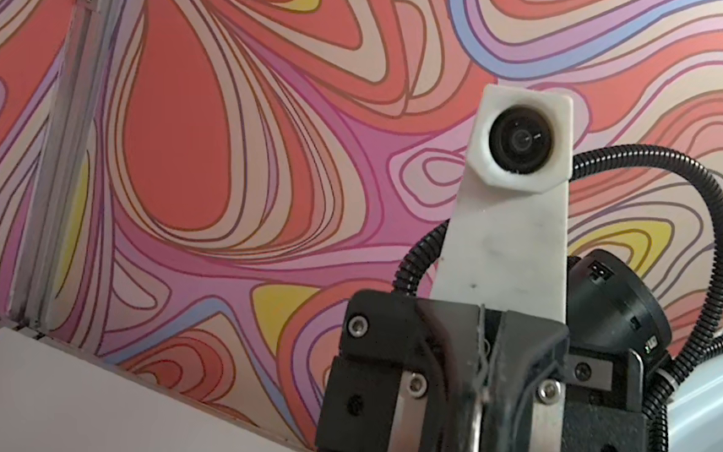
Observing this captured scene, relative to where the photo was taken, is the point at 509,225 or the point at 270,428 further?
the point at 270,428

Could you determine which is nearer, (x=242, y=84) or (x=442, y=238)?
(x=442, y=238)

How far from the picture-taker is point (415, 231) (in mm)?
732

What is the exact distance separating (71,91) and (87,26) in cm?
8.2

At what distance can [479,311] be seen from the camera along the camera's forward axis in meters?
0.170

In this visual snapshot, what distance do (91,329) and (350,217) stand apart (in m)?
0.423

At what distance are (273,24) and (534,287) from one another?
610mm

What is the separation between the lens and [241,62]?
746mm

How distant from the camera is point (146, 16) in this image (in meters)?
0.771

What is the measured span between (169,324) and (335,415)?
72.8cm

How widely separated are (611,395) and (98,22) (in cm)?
77.4

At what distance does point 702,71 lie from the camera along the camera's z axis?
592 mm

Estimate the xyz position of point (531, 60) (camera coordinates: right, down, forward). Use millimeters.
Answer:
(205, -185, 641)

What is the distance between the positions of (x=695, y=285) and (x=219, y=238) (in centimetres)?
62.4

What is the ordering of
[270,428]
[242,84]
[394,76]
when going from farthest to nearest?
1. [270,428]
2. [242,84]
3. [394,76]

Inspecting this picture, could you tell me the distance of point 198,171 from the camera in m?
0.800

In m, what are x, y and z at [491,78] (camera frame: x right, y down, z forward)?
(0.159, -0.167, 0.660)

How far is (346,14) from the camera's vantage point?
2.272 ft

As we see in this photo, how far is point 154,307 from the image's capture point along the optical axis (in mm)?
870

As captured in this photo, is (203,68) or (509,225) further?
(203,68)

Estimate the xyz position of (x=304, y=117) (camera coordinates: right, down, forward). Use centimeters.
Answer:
(-6.5, -13.2, 73.9)

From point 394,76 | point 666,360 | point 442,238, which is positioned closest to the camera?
point 442,238

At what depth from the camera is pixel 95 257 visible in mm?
876
